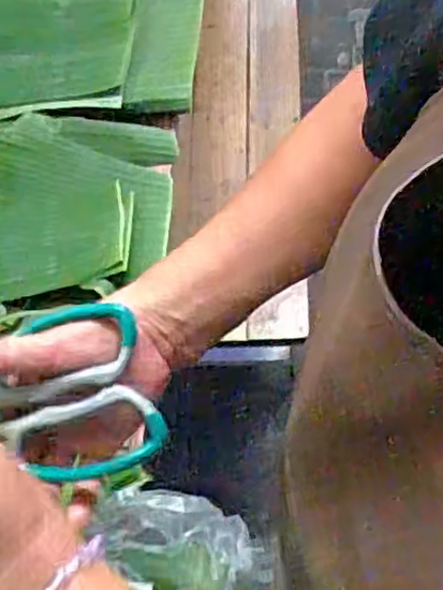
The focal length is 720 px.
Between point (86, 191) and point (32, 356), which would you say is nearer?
point (32, 356)

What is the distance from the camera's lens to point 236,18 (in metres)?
1.264

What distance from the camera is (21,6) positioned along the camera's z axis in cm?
88.2

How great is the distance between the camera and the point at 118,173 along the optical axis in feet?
2.548

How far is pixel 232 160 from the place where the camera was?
1161 millimetres

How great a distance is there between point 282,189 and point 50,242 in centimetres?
35.7

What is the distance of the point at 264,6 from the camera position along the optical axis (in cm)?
130.8

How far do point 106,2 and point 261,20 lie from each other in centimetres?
49.7

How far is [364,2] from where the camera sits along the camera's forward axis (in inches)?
81.58

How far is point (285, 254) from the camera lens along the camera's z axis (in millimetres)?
451

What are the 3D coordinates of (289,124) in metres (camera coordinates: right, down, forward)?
(0.118, -0.289, 1.220)

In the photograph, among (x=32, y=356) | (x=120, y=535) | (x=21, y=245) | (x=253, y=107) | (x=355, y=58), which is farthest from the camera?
(x=355, y=58)

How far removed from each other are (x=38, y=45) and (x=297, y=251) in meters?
0.531

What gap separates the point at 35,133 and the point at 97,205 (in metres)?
0.101

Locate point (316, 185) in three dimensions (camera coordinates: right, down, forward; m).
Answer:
(0.060, -0.068, 0.444)

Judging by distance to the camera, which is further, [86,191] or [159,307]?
[86,191]

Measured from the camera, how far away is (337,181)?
0.443 metres

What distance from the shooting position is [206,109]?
117.3cm

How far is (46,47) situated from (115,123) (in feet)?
0.465

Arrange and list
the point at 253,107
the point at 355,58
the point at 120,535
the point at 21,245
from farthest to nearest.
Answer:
the point at 355,58
the point at 253,107
the point at 21,245
the point at 120,535

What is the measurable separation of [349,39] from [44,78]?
1.245m

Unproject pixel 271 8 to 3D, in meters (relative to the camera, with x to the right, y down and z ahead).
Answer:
(0.096, -0.525, 1.318)

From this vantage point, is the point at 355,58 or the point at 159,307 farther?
the point at 355,58
